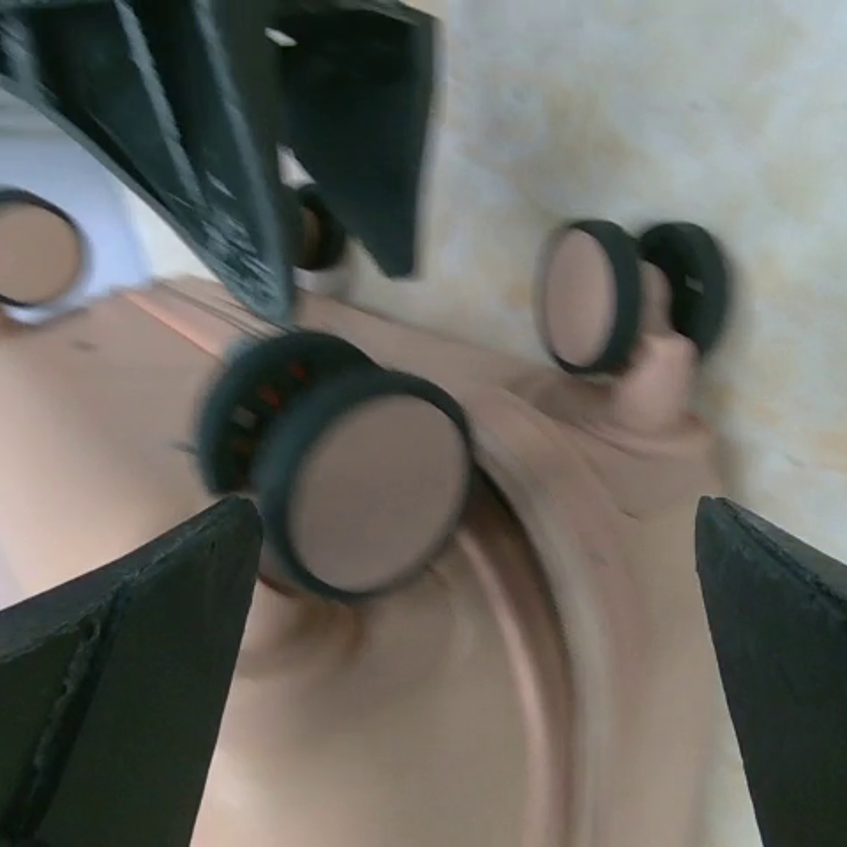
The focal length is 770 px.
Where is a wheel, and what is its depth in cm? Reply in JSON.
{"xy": [18, 239], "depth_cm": 36.3}
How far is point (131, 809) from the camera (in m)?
0.10
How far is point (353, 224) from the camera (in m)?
0.26
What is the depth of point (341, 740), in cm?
21.3
